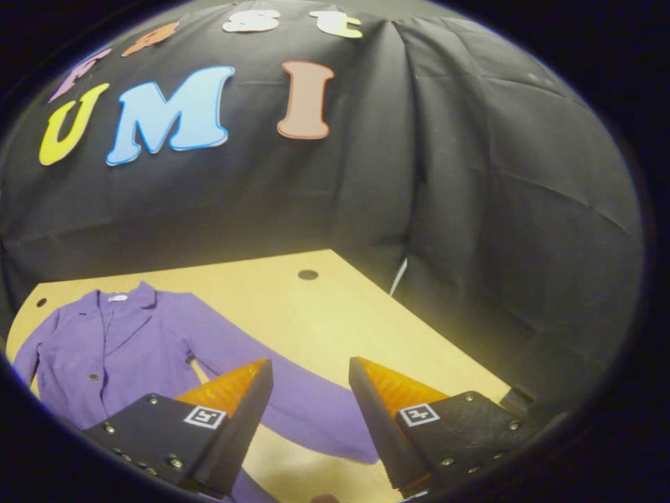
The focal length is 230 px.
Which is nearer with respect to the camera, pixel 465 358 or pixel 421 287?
pixel 465 358

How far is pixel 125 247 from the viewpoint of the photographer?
40.2 cm

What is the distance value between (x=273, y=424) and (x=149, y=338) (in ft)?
0.775

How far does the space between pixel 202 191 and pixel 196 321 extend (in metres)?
0.343

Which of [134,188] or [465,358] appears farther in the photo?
[134,188]

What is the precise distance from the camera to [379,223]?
2.109 ft

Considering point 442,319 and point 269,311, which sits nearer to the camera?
point 269,311

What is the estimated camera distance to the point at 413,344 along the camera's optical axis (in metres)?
0.336

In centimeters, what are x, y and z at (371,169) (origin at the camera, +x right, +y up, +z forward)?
(10.7, 26.0, 58.7)

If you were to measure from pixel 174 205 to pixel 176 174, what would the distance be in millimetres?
89

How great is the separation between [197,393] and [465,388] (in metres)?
0.353

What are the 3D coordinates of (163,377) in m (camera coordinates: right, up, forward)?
(-0.223, -0.192, 0.186)

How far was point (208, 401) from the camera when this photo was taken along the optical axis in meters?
0.070

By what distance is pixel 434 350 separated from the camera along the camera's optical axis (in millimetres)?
322

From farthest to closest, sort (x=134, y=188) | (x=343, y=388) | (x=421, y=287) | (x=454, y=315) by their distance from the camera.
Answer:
(x=421, y=287) > (x=454, y=315) > (x=134, y=188) > (x=343, y=388)

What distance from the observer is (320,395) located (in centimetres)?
23.2

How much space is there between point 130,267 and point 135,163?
0.324 metres

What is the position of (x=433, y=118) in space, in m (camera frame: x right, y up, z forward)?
(0.284, 0.416, 0.475)

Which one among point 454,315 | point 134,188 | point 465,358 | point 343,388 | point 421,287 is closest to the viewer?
point 343,388

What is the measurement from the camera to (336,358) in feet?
0.983

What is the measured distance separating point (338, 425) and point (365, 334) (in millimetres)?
184

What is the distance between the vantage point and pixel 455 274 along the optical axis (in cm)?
55.0

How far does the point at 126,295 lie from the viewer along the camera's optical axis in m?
0.312
